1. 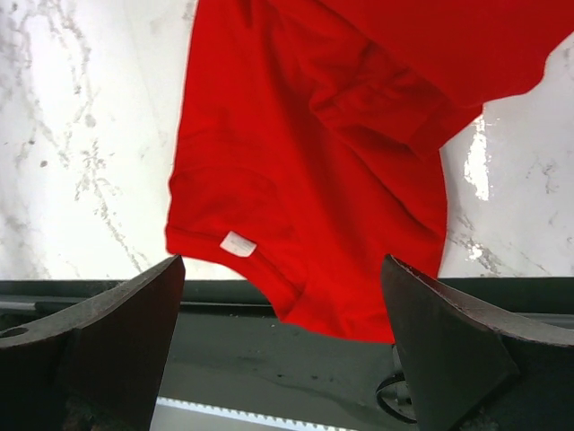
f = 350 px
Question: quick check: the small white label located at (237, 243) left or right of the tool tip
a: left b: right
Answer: a

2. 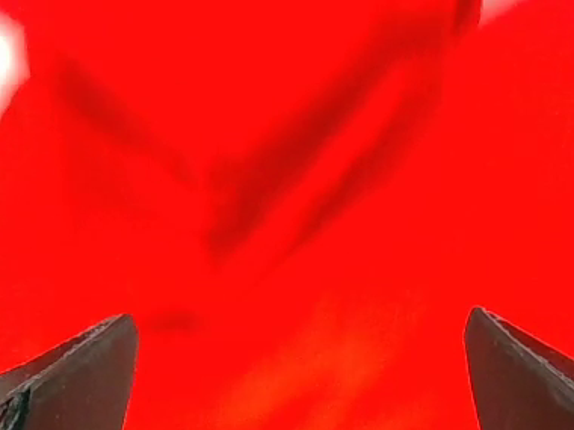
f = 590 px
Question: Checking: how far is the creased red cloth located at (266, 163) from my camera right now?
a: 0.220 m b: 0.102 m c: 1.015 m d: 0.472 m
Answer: a

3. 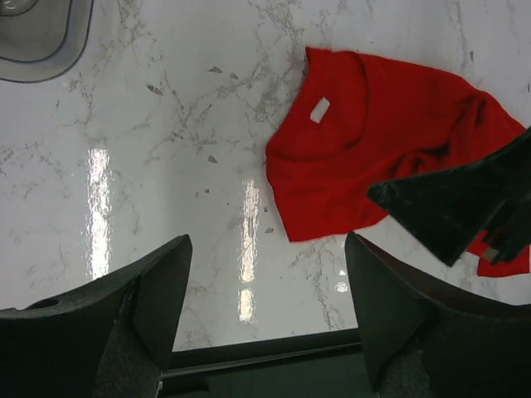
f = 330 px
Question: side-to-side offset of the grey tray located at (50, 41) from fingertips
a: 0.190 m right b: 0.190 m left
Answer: b

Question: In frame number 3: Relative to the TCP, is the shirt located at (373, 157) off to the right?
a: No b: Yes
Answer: b

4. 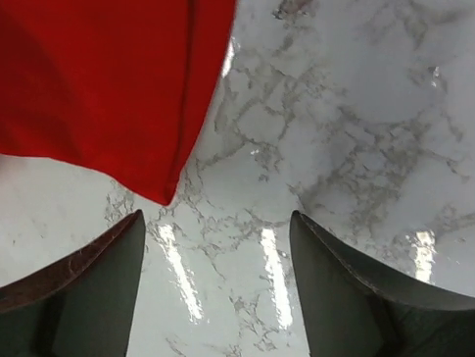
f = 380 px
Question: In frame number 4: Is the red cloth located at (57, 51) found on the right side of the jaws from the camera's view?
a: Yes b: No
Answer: b

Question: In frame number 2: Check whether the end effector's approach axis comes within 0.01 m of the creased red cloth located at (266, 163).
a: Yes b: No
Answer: b

